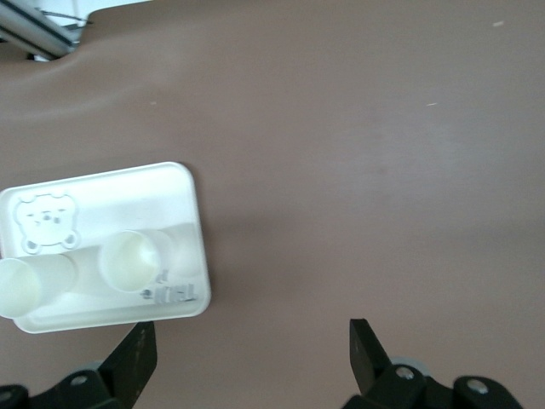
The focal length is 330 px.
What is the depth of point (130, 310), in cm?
48.0
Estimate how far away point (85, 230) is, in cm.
48.3
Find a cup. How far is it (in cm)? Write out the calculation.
Position in the image: (32, 280)
Edges: (37, 256), (37, 307)
Size in pixels = 307 − 256 = 51 px
Actual size ≈ 6.5 cm
Depth = focal length × actual size / size in pixels = 330 × 6.5 / 51 = 42.1 cm
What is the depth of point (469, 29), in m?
0.420
